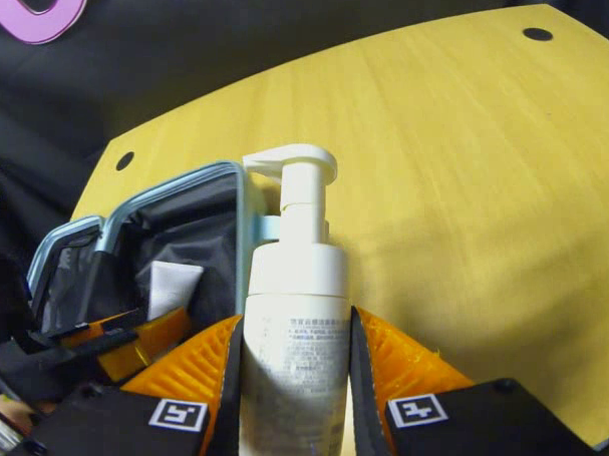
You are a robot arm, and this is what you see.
Question: Estimate how far pixel 251,137 lies from pixel 111,285 in the physical scene. [meters]
Answer: 0.320 m.

Question: the depth at pixel 207,220 in meters?
Answer: 0.393 m.

Question: Along the viewing direction, how far away is pixel 145,346 in meters?
Answer: 0.218 m.

Question: Distance, pixel 207,220 to pixel 225,75 in meters?
Answer: 0.397 m.

Question: How far is pixel 111,285 from where the picture was taken in meters?
Answer: 0.341 m.

Question: Is pixel 225,75 nearer to the camera than pixel 385,120, or the other way round?
Answer: Pixel 385,120.

